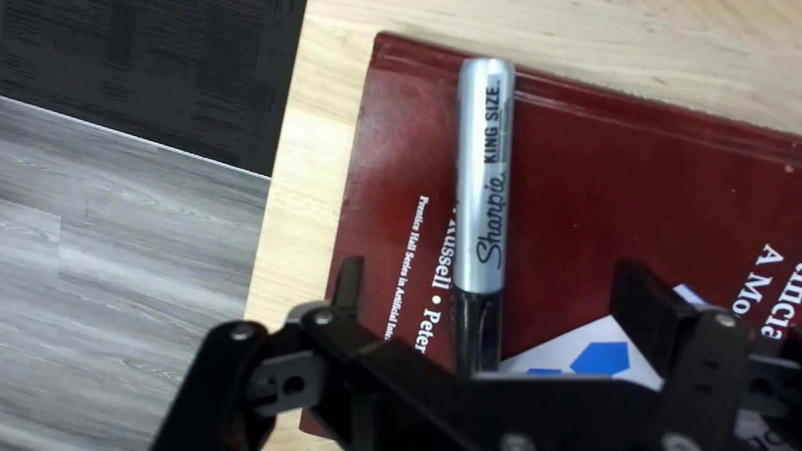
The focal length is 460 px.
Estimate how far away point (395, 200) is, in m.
0.201
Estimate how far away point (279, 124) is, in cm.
109.2
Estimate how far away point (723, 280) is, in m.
0.197
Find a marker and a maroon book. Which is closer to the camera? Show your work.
Marker: pixel (485, 91), depth ~ 16.3 cm
Maroon book: pixel (658, 183), depth ~ 18.8 cm
Compare the depths: 16.3 < 18.8
Closer: marker
